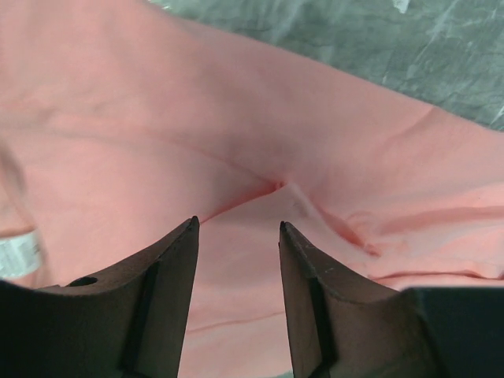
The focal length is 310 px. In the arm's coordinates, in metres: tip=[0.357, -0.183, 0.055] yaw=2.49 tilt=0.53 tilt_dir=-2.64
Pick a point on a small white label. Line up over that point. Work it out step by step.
Small white label: at (20, 251)
Going straight down, the gripper lands at: (226, 195)
Offset right in the picture ≈ -0.115 m
Offset up in the picture ≈ -0.022 m
Picture right, in the arm's axes = (cos(yaw), sin(yaw)) = (cos(2.49), sin(2.49)) = (-0.795, 0.606)
Picture up, in the arm's axes = (-sin(yaw), cos(yaw)) = (-0.606, -0.795)
Move = offset right · picture right + offset up · picture up = -0.115 · (-0.795, 0.606) + (-0.022) · (-0.606, -0.795) = (0.105, -0.052) m
New position = tip + move = (0.357, -0.183) + (0.105, -0.052) = (0.462, -0.235) m
Distance to move = √(0.105² + (-0.052)²) = 0.117 m
Already lined up (within 0.02 m)? 0.117 ≥ 0.02, so no
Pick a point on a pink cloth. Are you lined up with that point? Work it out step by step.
Pink cloth: at (146, 120)
Going straight down, the gripper lands at: (226, 195)
Offset right in the picture ≈ -0.041 m
Offset up in the picture ≈ 0.045 m
Picture right, in the arm's axes = (cos(yaw), sin(yaw)) = (cos(2.49), sin(2.49)) = (-0.795, 0.606)
Picture up, in the arm's axes = (-sin(yaw), cos(yaw)) = (-0.606, -0.795)
Move = offset right · picture right + offset up · picture up = -0.041 · (-0.795, 0.606) + 0.045 · (-0.606, -0.795) = (0.005, -0.061) m
New position = tip + move = (0.357, -0.183) + (0.005, -0.061) = (0.362, -0.244) m
Distance to move = √(0.005² + (-0.061)²) = 0.061 m
Lined up (within 0.02 m)? 0.061 ≥ 0.02, so no
